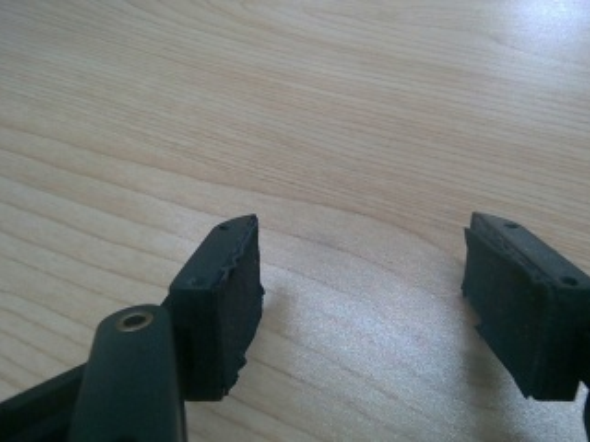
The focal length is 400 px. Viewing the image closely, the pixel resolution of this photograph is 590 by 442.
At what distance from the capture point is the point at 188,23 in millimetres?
196

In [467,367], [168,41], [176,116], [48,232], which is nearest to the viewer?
[467,367]

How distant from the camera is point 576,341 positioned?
62 mm

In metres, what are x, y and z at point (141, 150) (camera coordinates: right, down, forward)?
(-0.057, -0.026, 0.154)

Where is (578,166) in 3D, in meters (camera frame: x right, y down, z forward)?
(0.089, -0.017, 0.118)

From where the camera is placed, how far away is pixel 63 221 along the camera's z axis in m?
0.142

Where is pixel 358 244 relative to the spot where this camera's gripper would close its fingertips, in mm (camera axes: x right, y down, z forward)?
(0, 0, 6)

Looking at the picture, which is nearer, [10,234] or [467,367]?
[467,367]

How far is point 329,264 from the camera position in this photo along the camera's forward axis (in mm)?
116

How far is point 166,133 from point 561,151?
13.9 centimetres

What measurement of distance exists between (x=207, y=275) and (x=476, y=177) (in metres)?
0.092

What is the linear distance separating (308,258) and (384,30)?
0.112m

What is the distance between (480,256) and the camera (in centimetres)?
8.2

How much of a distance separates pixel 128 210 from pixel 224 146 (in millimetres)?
39

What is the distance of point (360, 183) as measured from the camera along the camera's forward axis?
0.423ft

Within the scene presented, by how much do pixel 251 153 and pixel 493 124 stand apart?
0.278ft

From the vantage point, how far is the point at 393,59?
159 millimetres

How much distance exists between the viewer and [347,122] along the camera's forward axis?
144 mm

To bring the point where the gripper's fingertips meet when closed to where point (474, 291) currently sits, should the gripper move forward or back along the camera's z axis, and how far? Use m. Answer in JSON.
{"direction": "back", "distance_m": 0.018}

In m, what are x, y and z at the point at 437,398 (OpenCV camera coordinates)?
(0.034, 0.042, 0.092)

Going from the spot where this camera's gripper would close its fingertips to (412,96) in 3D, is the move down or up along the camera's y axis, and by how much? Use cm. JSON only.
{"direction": "up", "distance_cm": 5.3}

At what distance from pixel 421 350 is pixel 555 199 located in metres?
0.062

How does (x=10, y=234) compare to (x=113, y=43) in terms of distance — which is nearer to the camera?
(x=10, y=234)

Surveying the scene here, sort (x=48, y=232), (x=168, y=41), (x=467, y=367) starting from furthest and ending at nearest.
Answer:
(x=168, y=41)
(x=48, y=232)
(x=467, y=367)

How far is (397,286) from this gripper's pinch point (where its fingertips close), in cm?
1.5

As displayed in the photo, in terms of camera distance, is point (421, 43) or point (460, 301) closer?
point (460, 301)

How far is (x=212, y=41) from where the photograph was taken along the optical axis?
0.185 m
